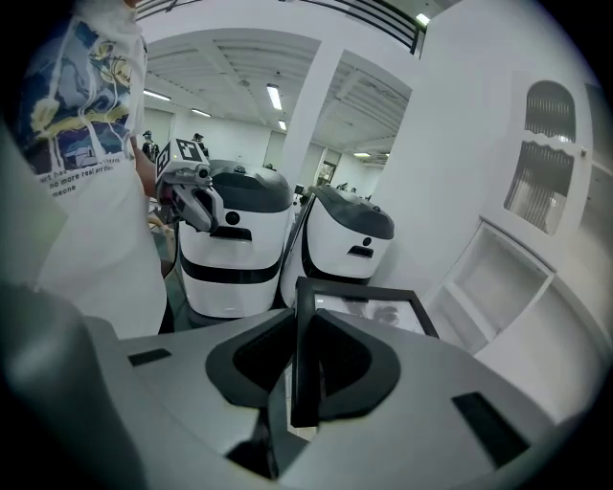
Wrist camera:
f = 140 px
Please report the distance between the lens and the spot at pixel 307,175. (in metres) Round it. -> 5.58m
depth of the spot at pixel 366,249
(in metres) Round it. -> 0.75m
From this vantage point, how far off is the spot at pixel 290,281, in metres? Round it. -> 0.96m
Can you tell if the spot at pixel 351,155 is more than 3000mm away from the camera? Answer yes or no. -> yes
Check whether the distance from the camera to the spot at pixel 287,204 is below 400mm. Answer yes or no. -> no
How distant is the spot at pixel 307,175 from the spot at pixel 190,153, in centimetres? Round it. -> 598cm
